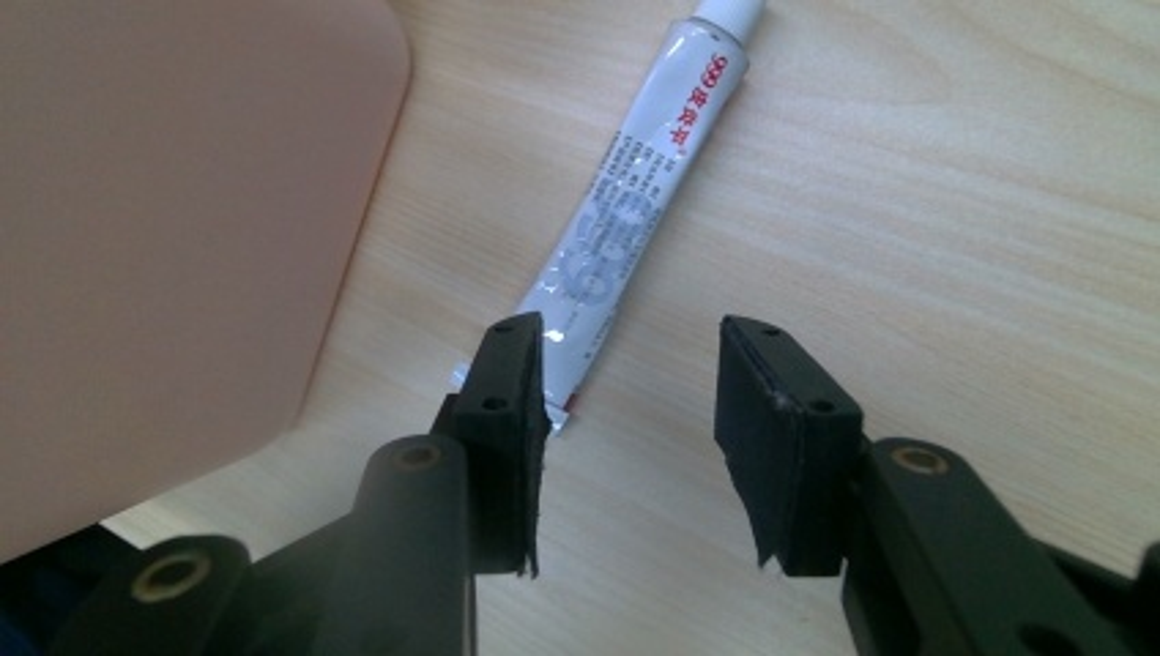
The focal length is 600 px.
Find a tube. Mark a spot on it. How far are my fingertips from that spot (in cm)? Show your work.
Where the fingertips would meet: at (626, 362), depth ≈ 11.2 cm
Tube: at (630, 206), depth ≈ 14.9 cm
Ahead = object depth - fingertip depth = 14.9 - 11.2 = 3.7 cm
Right of the fingertips ≈ 0.4 cm
Down from the fingertips ≈ -3.7 cm
Total distance = sqrt(ahead^2 + right^2 + down^2) = sqrt(3.7^2 + 0.4^2 + (-3.7)^2) = 5.2 cm
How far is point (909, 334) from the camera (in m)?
0.151
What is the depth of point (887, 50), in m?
0.145
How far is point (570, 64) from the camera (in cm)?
16.4
